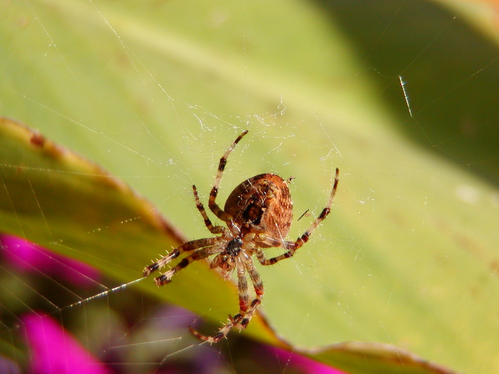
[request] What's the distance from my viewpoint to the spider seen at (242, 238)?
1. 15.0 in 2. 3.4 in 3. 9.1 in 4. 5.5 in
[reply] 2
